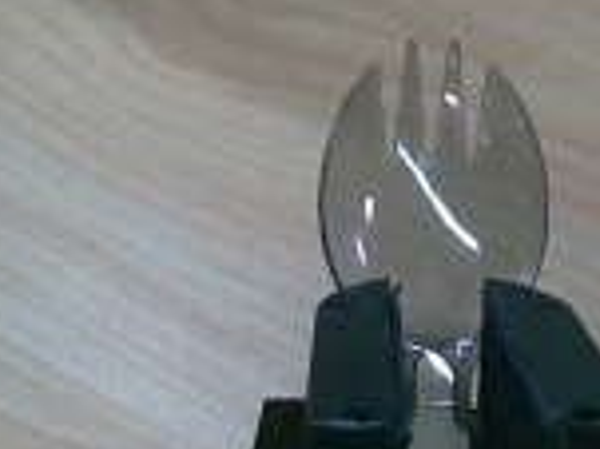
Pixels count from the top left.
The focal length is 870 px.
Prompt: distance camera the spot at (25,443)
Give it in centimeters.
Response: 16.0 cm

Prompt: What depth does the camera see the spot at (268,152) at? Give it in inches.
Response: 7.7 in

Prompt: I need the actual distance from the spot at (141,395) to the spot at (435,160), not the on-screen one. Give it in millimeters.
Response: 74 mm

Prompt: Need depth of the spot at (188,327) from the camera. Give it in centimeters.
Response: 17.1 cm

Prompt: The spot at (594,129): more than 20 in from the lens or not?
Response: No

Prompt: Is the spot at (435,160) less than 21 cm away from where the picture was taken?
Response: Yes

